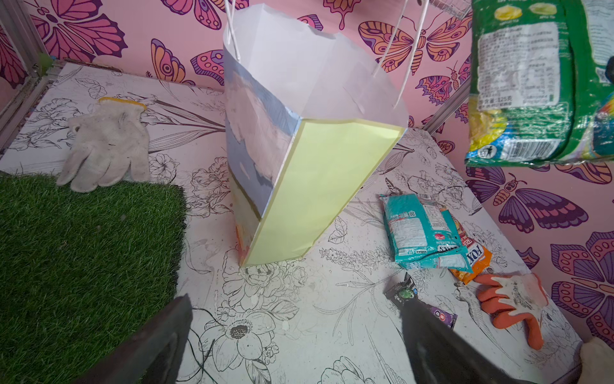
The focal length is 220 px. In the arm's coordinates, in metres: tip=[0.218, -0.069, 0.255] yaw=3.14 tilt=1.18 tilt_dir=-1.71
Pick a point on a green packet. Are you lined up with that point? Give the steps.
Green packet: at (523, 82)
Spot straight below the gripper: (230, 356)
Error right in the picture: about 0.155 m
Error up in the picture: about 0.135 m
Picture right, in the arm's axes = (cos(yaw), sin(yaw)) = (cos(3.14), sin(3.14)) = (-1.000, 0.002)
Picture up, in the arm's axes = (-sin(yaw), cos(yaw)) = (-0.002, -1.000)
Move = error right * picture right + error up * picture up = 0.155 * (-1.000, 0.002) + 0.135 * (-0.002, -1.000) = (-0.155, -0.135) m
Target = tip + move = (0.218, -0.069) + (-0.155, -0.135) = (0.063, -0.204) m
Distance to move = sqrt((-0.155)^2 + (-0.135)^2) = 0.206 m
Lined up (within 0.02 m)? 0.206 >= 0.02, so no
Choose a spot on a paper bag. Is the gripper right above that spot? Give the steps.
Paper bag: at (327, 185)
Spot straight below the gripper: (230, 356)
Error right in the picture: about 0.060 m
Error up in the picture: about 0.128 m
Picture right, in the arm's axes = (cos(yaw), sin(yaw)) = (cos(3.14), sin(3.14)) = (-1.000, 0.002)
Picture up, in the arm's axes = (-sin(yaw), cos(yaw)) = (-0.002, -1.000)
Move = error right * picture right + error up * picture up = 0.060 * (-1.000, 0.002) + 0.128 * (-0.002, -1.000) = (-0.060, -0.128) m
Target = tip + move = (0.218, -0.069) + (-0.060, -0.128) = (0.158, -0.197) m
Distance to move = sqrt((-0.060)^2 + (-0.128)^2) = 0.141 m
Lined up (within 0.02 m)? 0.141 >= 0.02, so no
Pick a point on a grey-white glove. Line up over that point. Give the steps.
Grey-white glove: at (106, 152)
Spot straight below the gripper: (230, 356)
Error right in the picture: about -0.248 m
Error up in the picture: about 0.254 m
Picture right, in the arm's axes = (cos(yaw), sin(yaw)) = (cos(3.14), sin(3.14)) = (-1.000, 0.002)
Picture up, in the arm's axes = (-sin(yaw), cos(yaw)) = (-0.002, -1.000)
Move = error right * picture right + error up * picture up = -0.248 * (-1.000, 0.002) + 0.254 * (-0.002, -1.000) = (0.247, -0.254) m
Target = tip + move = (0.218, -0.069) + (0.247, -0.254) = (0.465, -0.323) m
Distance to move = sqrt(0.247^2 + (-0.254)^2) = 0.354 m
Already lined up (within 0.02 m)? 0.354 >= 0.02, so no
